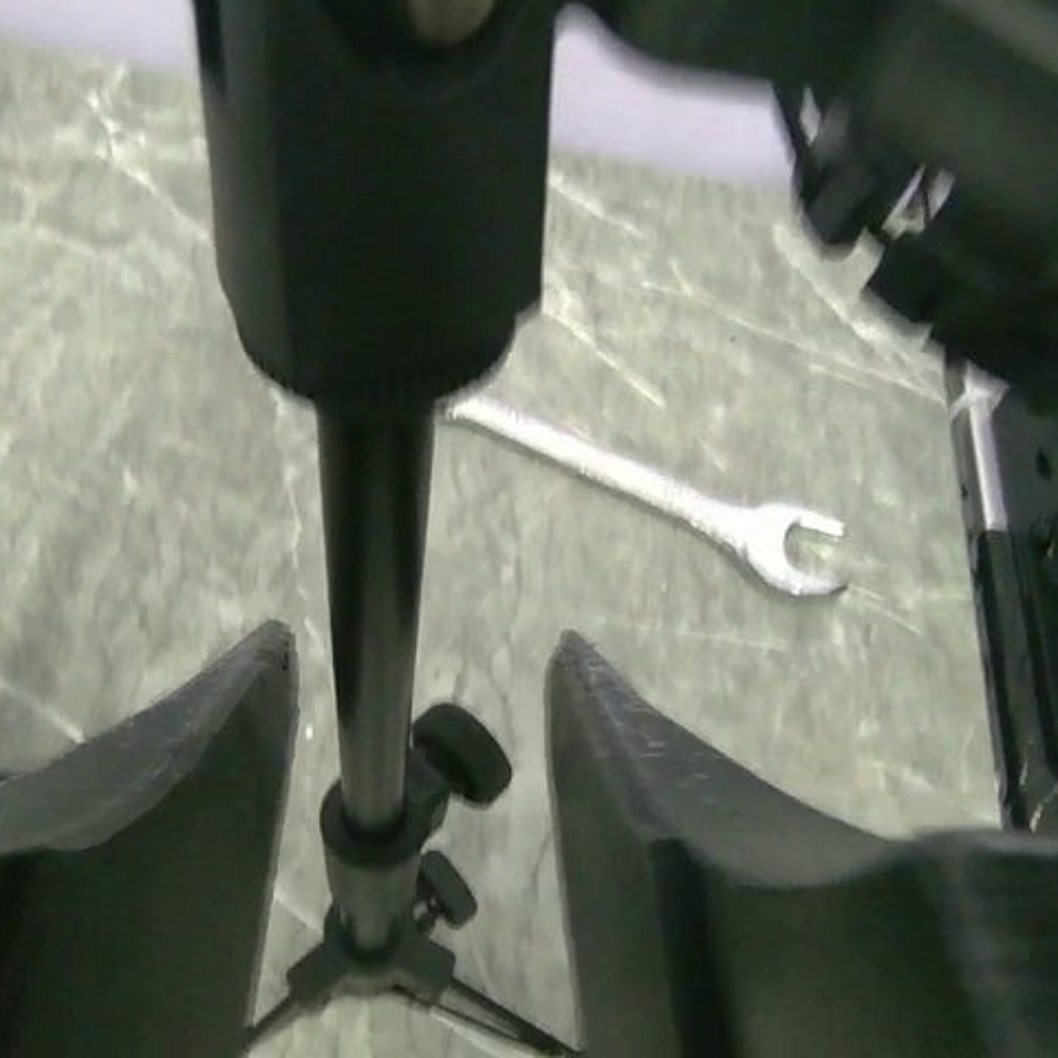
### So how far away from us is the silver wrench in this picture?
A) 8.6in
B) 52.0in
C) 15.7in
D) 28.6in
C)

